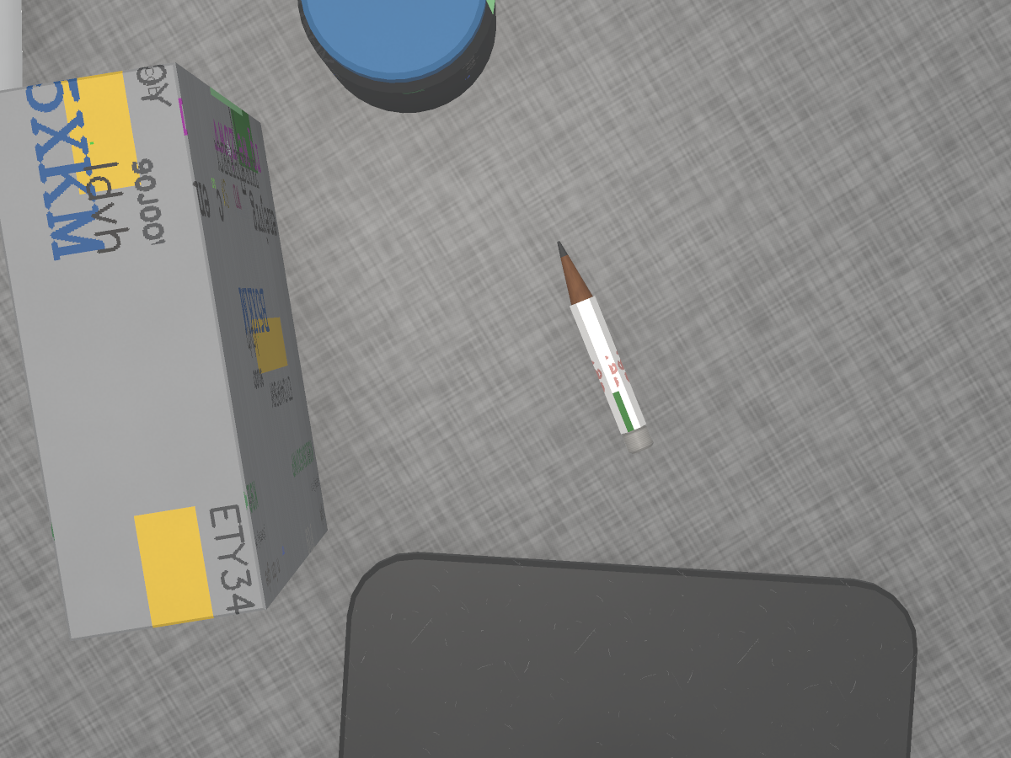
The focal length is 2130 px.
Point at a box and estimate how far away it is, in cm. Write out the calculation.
Pixel: (156, 349)
Opposite edges: (113, 72), (203, 619)
Size in pixels = √((203 - 113)² + (619 - 72)²) = 554 px
Real size ≈ 15.9 cm
Depth = focal length · real size / size in pixels = 2130 · 15.9 / 554 = 61.1 cm
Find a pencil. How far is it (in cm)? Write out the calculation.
Pixel: (606, 360)
Opposite edges: (558, 242), (642, 450)
Size in pixels = √((642 - 558)² + (450 - 242)²) = 224 px
Real size ≈ 8.6 cm
Depth = focal length · real size / size in pixels = 2130 · 8.6 / 224 = 81.8 cm
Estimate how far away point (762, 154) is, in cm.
82.2
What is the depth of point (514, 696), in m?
0.820
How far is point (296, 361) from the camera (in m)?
0.810
